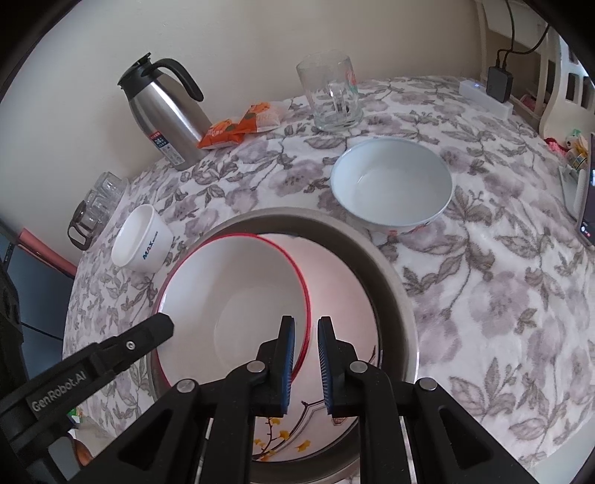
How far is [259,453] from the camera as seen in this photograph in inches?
4.71

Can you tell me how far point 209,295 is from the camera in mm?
164

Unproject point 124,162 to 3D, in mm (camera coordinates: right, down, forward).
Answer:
(-564, -318, 513)

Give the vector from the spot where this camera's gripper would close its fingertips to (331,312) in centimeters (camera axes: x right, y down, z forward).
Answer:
(1.8, -0.4, 1.8)

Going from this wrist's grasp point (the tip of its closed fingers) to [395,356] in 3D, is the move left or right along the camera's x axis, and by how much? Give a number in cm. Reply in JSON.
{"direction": "right", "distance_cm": 5.6}

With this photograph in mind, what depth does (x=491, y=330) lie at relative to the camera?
0.477 feet

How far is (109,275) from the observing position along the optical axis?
14.39 inches

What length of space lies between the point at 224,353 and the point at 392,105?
1.410 feet

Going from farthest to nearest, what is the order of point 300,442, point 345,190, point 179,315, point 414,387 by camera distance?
point 345,190 > point 179,315 > point 300,442 > point 414,387

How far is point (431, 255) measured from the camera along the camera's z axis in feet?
0.63

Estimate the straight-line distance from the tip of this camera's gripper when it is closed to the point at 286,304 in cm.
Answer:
2.8

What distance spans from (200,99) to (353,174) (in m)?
0.33

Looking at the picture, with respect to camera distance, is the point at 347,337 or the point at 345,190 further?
the point at 345,190

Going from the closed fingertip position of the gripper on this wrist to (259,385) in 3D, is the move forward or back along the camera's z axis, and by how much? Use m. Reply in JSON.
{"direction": "back", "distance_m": 0.057}

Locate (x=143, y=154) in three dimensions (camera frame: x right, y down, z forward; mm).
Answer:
(-472, -323, 506)

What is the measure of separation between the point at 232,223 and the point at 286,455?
0.20m

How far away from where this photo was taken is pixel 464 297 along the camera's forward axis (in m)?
0.17

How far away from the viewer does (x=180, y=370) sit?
0.420ft

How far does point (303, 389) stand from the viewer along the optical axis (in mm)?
150

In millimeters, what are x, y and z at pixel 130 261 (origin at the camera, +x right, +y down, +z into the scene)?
(-240, -1, 255)

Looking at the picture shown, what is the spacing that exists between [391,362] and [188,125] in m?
0.49

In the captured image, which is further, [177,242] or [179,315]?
[177,242]

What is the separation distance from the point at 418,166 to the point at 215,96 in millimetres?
489

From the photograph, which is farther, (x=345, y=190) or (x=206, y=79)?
(x=206, y=79)

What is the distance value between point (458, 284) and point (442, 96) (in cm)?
37.5

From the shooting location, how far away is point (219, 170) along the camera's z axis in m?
0.36

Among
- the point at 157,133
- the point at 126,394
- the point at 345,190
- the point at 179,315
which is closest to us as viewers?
the point at 179,315
